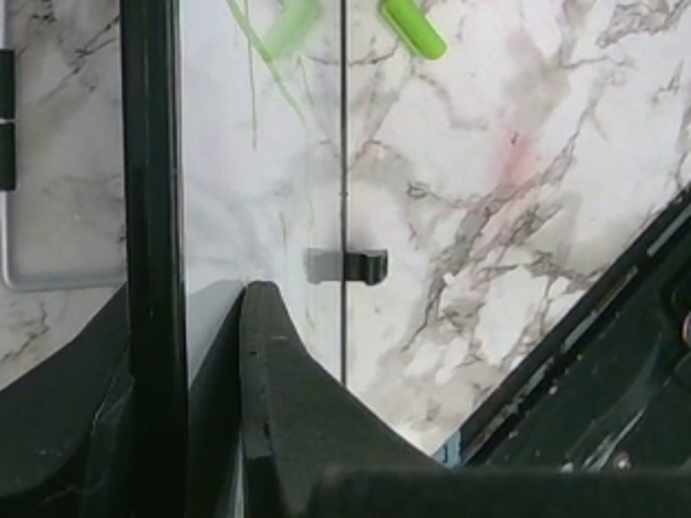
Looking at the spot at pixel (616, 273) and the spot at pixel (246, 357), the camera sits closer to the spot at pixel (246, 357).
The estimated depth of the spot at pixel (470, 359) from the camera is 0.477 m.
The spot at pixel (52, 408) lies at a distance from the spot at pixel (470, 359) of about 0.404 m.
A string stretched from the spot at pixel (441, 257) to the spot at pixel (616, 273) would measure 0.135 m.
